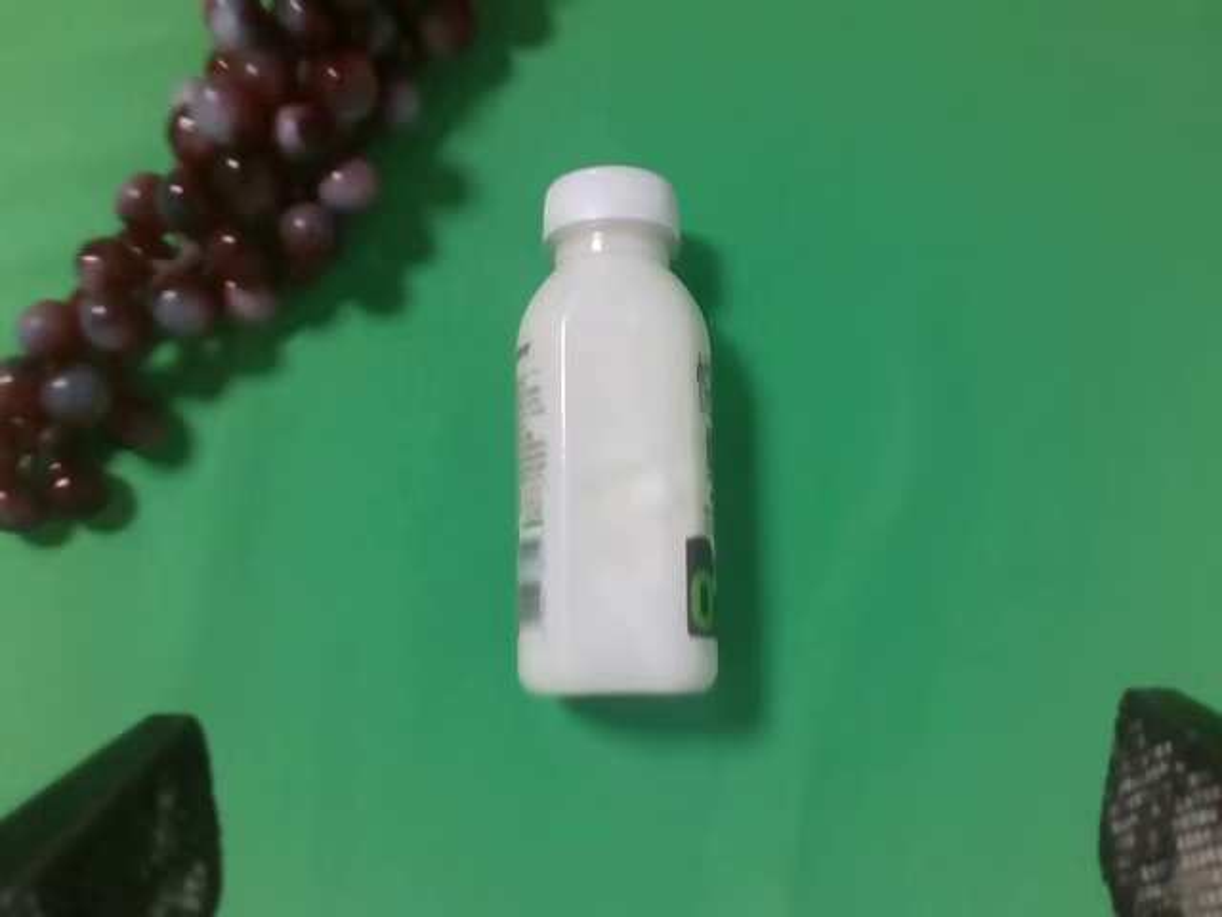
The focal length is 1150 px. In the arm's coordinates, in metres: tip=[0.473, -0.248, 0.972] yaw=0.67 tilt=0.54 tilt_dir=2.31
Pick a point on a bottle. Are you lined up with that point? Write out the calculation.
Bottle: pixel (617, 583)
Where the gripper would land: (654, 684)
Offset right in the image ≈ -0.009 m
Offset up in the image ≈ 0.027 m
Image right, in the arm's axes = (cos(yaw), sin(yaw)) = (cos(0.67), sin(0.67)) = (0.784, 0.621)
Image up, in the arm's axes = (-sin(yaw), cos(yaw)) = (-0.621, 0.784)
Move = offset right × image right + offset up × image up = -0.009 × (0.784, 0.621) + 0.027 × (-0.621, 0.784) = (-0.024, 0.016) m
Goal = tip + move = (0.473, -0.248) + (-0.024, 0.016) = (0.449, -0.232) m
Distance to move = √((-0.024)² + 0.016²) = 0.029 m
Lined up (within 0.02 m)? 0.029 ≥ 0.02, so no
